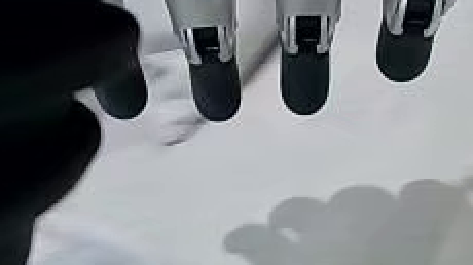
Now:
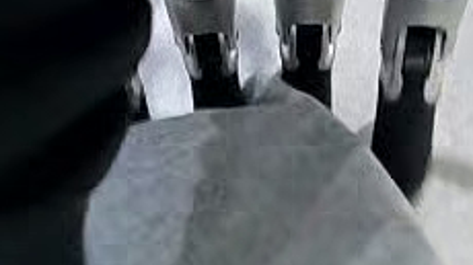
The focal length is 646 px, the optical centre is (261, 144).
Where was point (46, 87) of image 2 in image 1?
on the gripper
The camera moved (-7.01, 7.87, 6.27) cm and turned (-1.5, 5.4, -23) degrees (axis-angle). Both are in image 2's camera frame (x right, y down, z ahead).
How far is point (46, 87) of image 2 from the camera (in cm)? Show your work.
Same point in image 1: it moves with the camera, so can't triangulate
Estimated depth ≈ 6.0 cm
